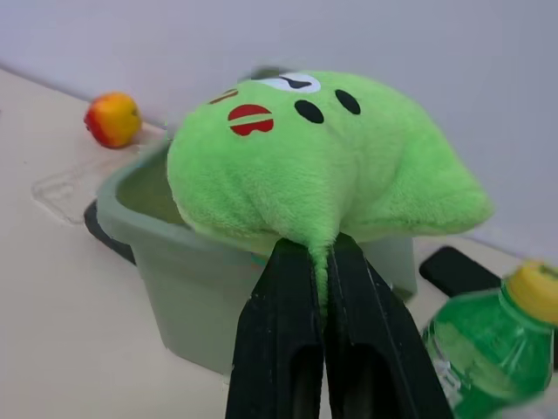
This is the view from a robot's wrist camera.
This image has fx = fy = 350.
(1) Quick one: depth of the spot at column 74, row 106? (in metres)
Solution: Around 0.587 metres.
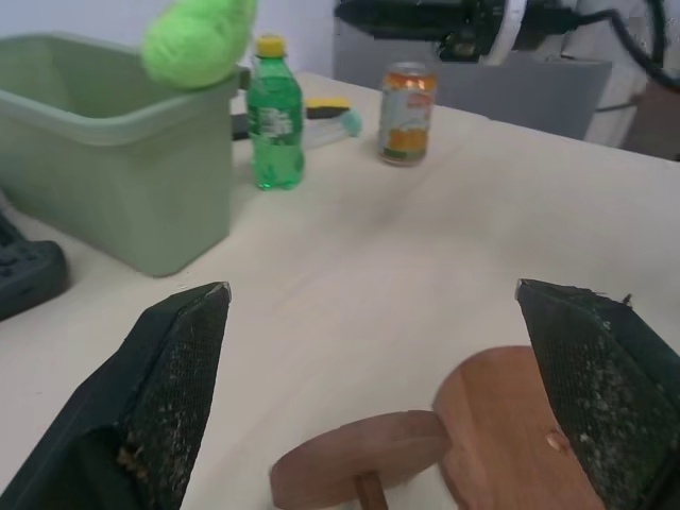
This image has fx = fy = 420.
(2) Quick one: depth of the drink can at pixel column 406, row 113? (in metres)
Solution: Around 0.486 metres.
